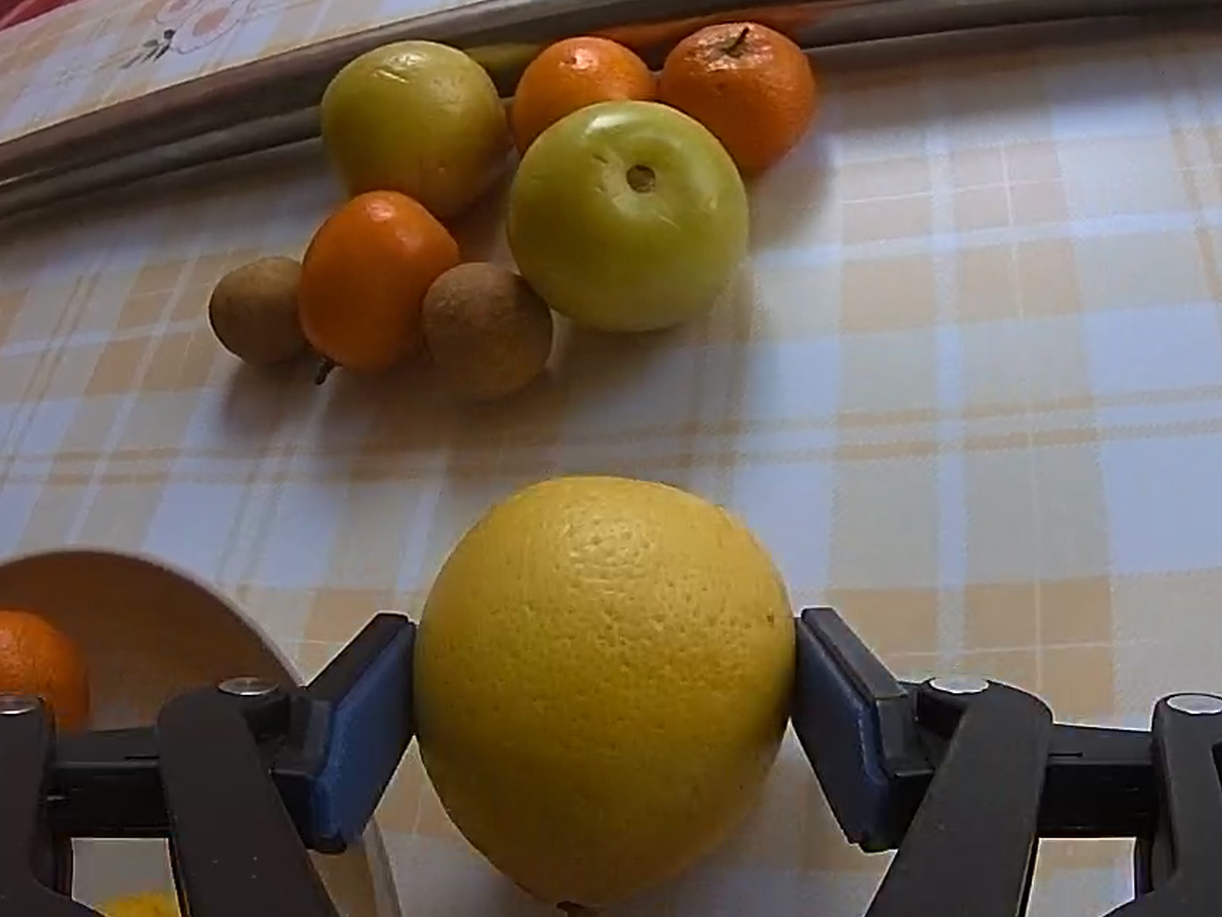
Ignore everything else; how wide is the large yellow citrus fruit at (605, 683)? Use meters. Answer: 0.044 meters
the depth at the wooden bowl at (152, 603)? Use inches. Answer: 8.1 inches
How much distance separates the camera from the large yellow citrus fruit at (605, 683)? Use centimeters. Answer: 11.3 centimeters
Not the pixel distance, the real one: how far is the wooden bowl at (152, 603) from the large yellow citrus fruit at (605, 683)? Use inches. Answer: 5.1 inches
